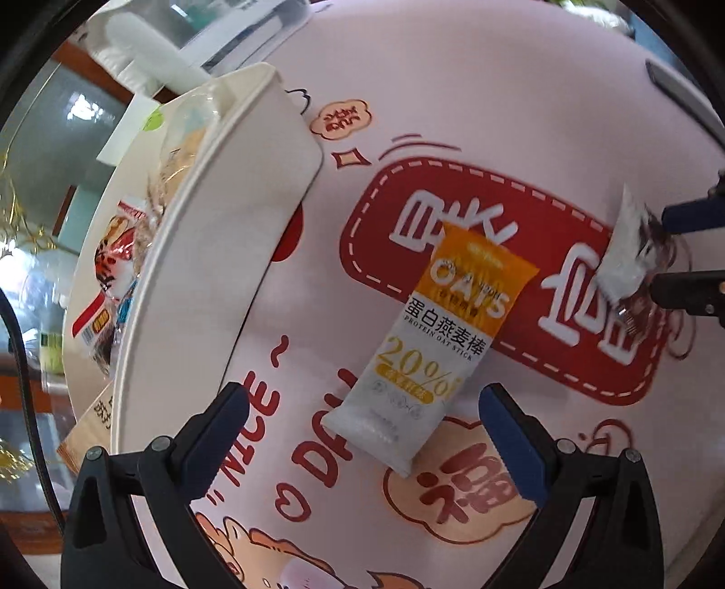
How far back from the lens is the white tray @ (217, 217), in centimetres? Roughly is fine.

Around 12 cm

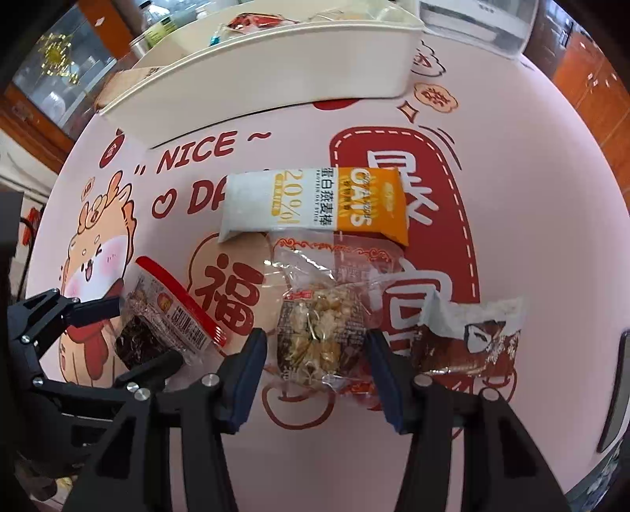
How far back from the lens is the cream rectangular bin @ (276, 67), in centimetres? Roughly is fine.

Around 14 cm

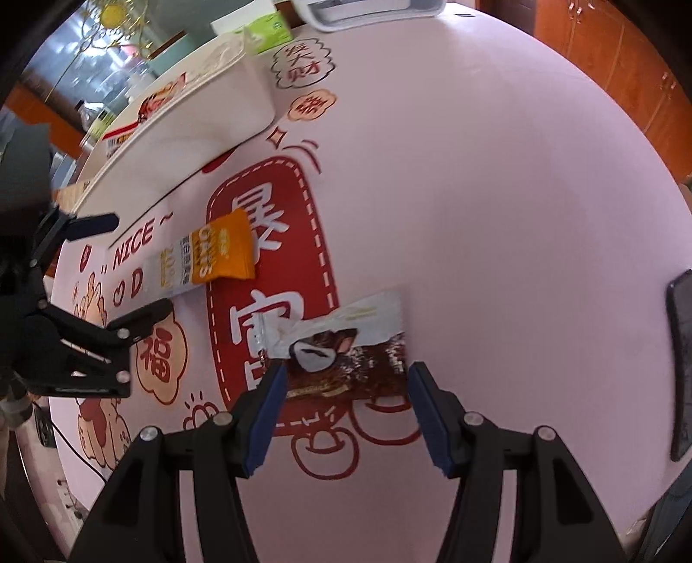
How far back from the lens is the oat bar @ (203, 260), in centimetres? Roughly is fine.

Around 16 cm

